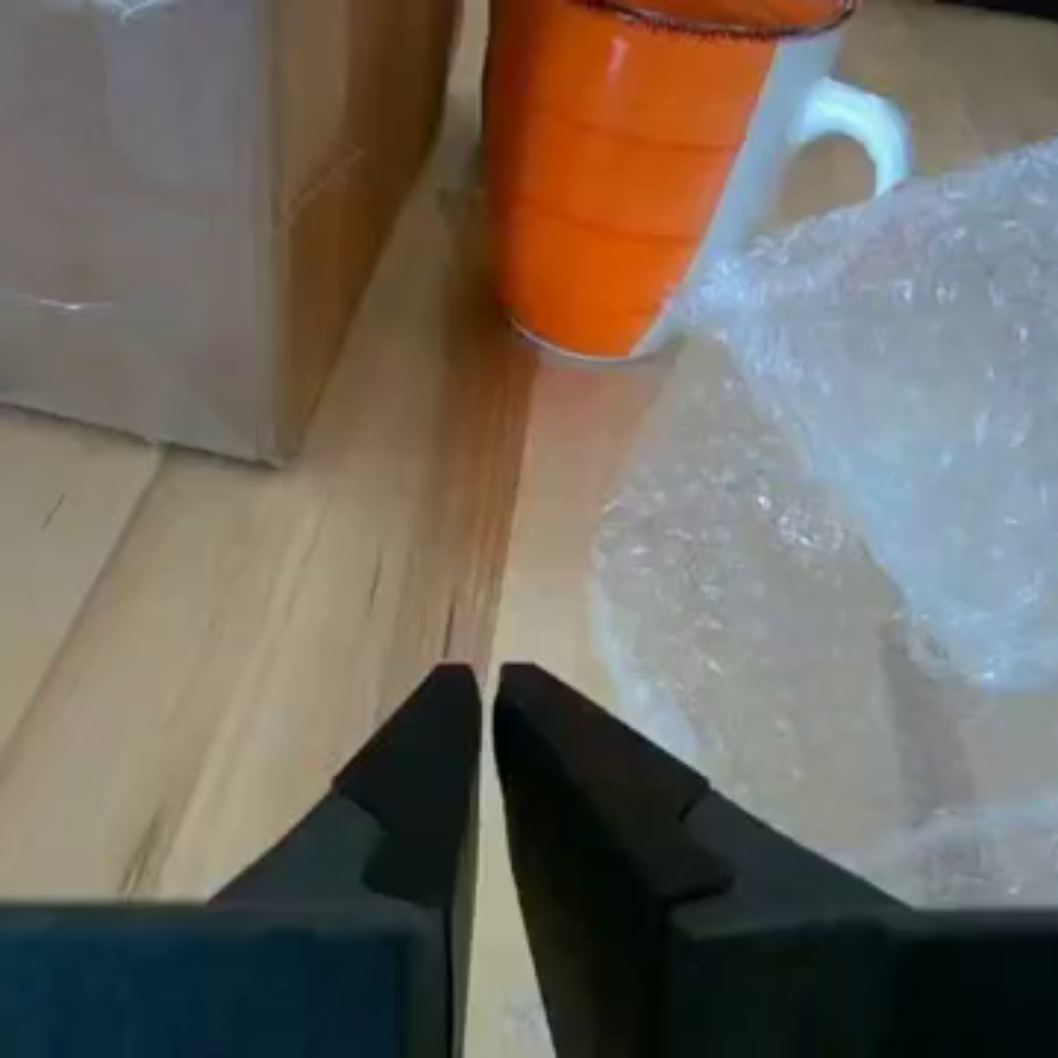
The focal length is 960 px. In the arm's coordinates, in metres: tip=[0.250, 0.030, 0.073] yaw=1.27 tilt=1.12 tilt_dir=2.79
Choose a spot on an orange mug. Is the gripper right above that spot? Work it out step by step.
Orange mug: at (659, 98)
Spot straight below the gripper: (418, 952)
Gap right in the image: about 0.050 m
Gap up in the image: about 0.167 m
Image right, in the arm's axes = (cos(yaw), sin(yaw)) = (cos(1.27), sin(1.27)) = (0.296, 0.955)
Image up, in the arm's axes = (-sin(yaw), cos(yaw)) = (-0.955, 0.296)
Move = gap right * image right + gap up * image up = 0.050 * (0.296, 0.955) + 0.167 * (-0.955, 0.296) = (-0.145, 0.097) m
Goal = tip + move = (0.250, 0.030) + (-0.145, 0.097) = (0.105, 0.127) m
Distance to move = sqrt((-0.145)^2 + 0.097^2) = 0.174 m
Lined up (within 0.02 m)? 0.174 >= 0.02, so no
